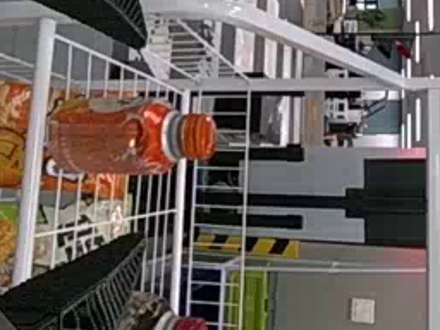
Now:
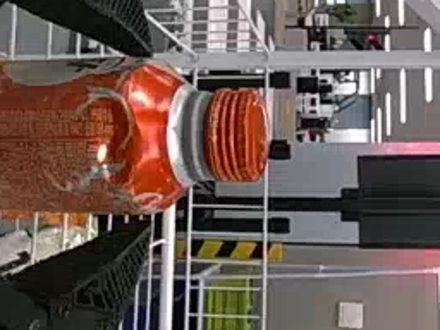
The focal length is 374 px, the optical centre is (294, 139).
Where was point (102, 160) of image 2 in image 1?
[132, 146]
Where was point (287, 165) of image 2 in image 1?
[303, 167]
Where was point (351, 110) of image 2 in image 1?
[381, 116]
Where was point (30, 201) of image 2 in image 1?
[100, 165]
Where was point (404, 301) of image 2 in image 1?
[414, 299]
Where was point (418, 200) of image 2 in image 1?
[416, 200]
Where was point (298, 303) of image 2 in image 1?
[312, 296]
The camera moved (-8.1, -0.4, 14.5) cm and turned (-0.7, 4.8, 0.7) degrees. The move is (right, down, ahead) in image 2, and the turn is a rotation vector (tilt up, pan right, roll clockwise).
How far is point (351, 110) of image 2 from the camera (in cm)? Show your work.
In image 1: (381, 116)
Lens distortion: small
Corrected for the turn = (381, 116) rotated by (0.7, -4.8, -0.7) degrees = (348, 111)
Shift in x = 348 − 351 = -3 px, too small to triangulate
Depth by eye ≈ 907.2 cm
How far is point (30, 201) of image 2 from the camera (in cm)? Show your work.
In image 1: (100, 165)
Lens distortion: small
Corrected for the turn = (100, 165) rotated by (0.7, -4.8, -0.7) degrees = (59, 164)
Shift in y = 164 − 201 = -37 px
Pixels from centre = 164 − 139 = 25 px
Depth = (focal length × move down − pixels from centre × move ahead) ÷ shift = (374 × (-0.4) − 25 × 14.5) ÷ (-37) = (-149.6 − 362.5) ÷ (-37) = -512.1 ÷ (-37) = 13.8 cm
